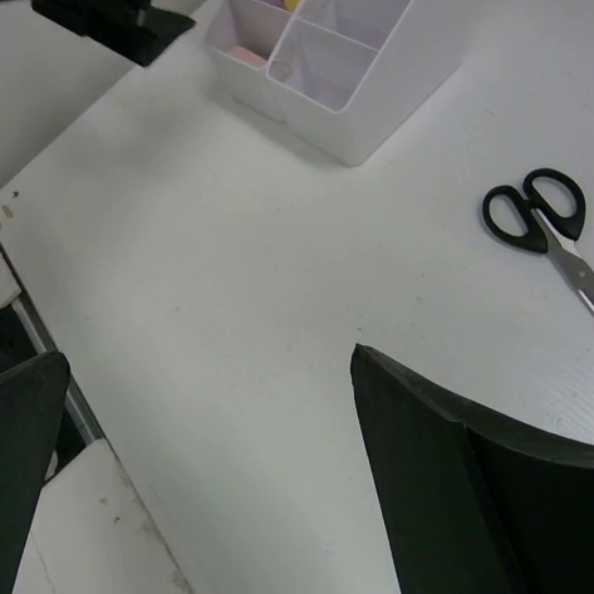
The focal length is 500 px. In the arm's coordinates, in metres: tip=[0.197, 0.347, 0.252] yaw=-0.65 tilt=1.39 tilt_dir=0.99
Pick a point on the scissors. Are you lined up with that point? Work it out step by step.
Scissors: pixel (551, 235)
Spot straight below the gripper: (345, 475)
Offset right in the picture ≈ 0.165 m
Offset up in the picture ≈ 0.145 m
Picture right, in the arm's axes = (cos(yaw), sin(yaw)) = (cos(-0.65), sin(-0.65)) = (0.796, -0.605)
Picture up, in the arm's axes = (-sin(yaw), cos(yaw)) = (0.605, 0.796)
Move = offset right × picture right + offset up × picture up = 0.165 × (0.796, -0.605) + 0.145 × (0.605, 0.796) = (0.219, 0.016) m
Target = tip + move = (0.197, 0.347) + (0.219, 0.016) = (0.416, 0.363) m
Distance to move = √(0.219² + 0.016²) = 0.220 m
Lined up (within 0.02 m)? 0.220 ≥ 0.02, so no
